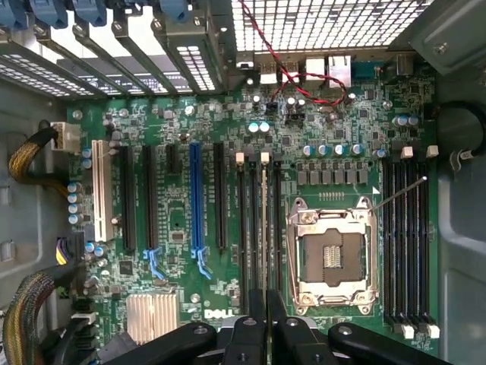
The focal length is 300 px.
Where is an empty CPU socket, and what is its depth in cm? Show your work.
Location: (331, 255)
Edge pixels: (331, 210), (333, 306)
Apparent span = √((333 - 331)² + (306 - 210)²) = 96 px
Real span ≈ 8.3 cm
Distance from the camera = focal length × real span / apparent span = 300 × 8.3 / 96 = 25.9 cm
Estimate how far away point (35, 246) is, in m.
0.233
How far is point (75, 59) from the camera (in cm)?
18.2
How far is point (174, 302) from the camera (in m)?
0.261
